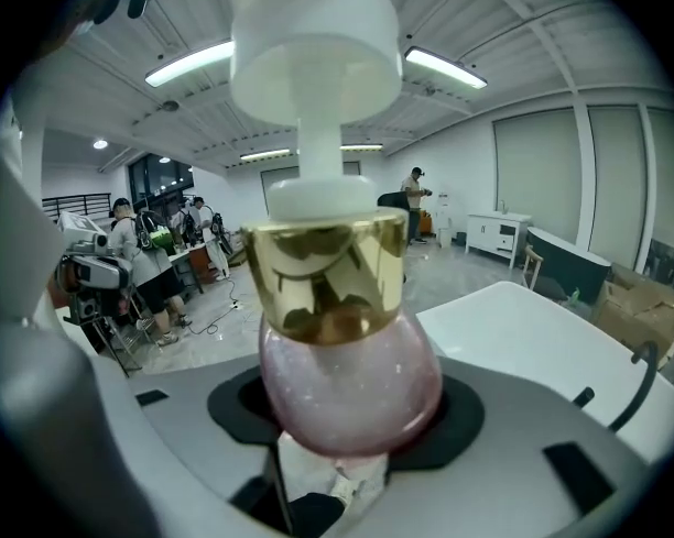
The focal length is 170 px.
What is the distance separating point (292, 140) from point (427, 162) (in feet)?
10.88

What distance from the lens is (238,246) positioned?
15.740ft

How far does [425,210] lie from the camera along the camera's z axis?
401.3 centimetres

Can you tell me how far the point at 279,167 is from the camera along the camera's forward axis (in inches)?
186.43

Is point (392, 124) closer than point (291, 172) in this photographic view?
Yes

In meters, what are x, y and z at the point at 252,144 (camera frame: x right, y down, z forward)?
(-1.890, -2.768, 2.989)

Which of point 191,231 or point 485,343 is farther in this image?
point 191,231

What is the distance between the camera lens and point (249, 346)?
1.33 metres

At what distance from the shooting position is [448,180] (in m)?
3.04

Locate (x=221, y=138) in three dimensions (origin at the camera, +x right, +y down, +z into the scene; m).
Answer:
(-2.381, -2.689, 2.510)

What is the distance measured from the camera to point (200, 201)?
97.57 inches

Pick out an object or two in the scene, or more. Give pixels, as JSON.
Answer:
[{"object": "person", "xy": [153, 264]}, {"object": "pump bottle", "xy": [350, 368]}]

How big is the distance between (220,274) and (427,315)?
366.3 cm

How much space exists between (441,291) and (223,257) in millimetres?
3747

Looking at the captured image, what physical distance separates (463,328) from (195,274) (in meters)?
3.54

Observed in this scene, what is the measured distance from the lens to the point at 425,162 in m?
3.52

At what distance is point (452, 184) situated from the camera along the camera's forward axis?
3.00 meters
